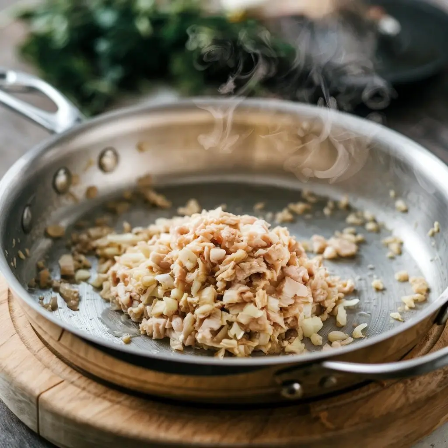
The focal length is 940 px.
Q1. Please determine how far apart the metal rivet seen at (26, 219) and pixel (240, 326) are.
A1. 15.4 centimeters

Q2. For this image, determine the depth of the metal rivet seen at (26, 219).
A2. 54.1 centimeters

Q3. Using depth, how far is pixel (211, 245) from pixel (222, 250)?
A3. 0.6 centimeters

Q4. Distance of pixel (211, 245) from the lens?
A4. 47.7 centimeters

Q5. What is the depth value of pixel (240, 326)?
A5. 46.2 centimeters

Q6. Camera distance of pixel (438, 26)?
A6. 77.4 centimeters

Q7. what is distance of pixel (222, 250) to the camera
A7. 47.4 centimeters

